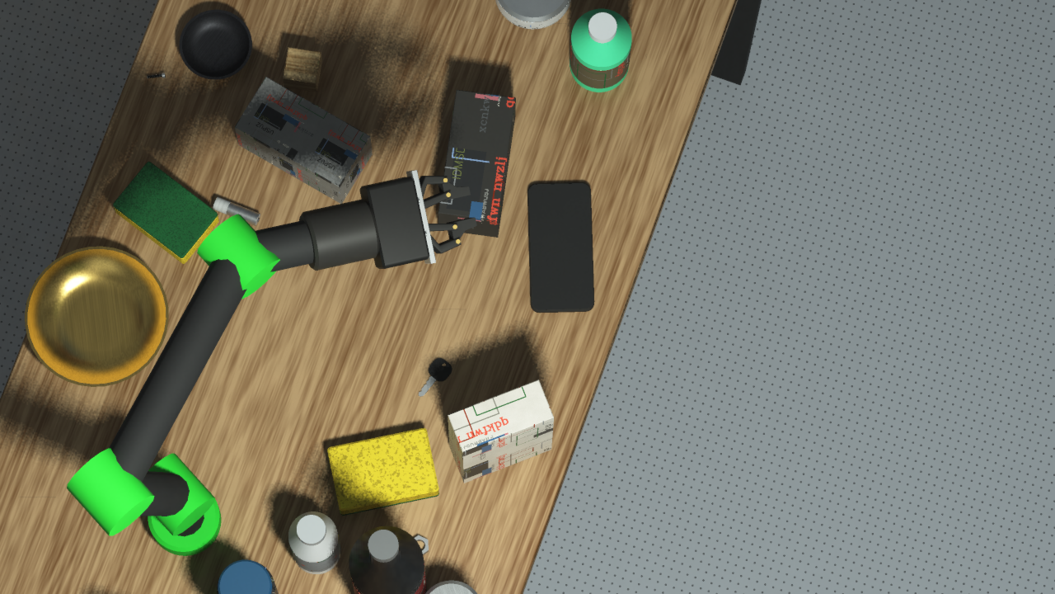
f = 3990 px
(1) How far does the box at (500, 431) lie from the point of view of this shot in m?
Solution: 4.08 m
(2) What depth would a depth sensor at the camera report for the bottle at (600, 50) in m?
Solution: 4.23 m
(3) Distance of the block at (302, 69) from the lens in m?
Solution: 4.31 m
(4) Need the closer of the surface at (688, 256) and the sponge at (383, 471) to the camera.
Solution: the sponge at (383, 471)
(5) Give the depth of the surface at (644, 438) relative to the camera. Answer in m.
Solution: 4.98 m
(6) i need the depth for the surface at (213, 77)
Answer in m.
Solution: 4.32 m
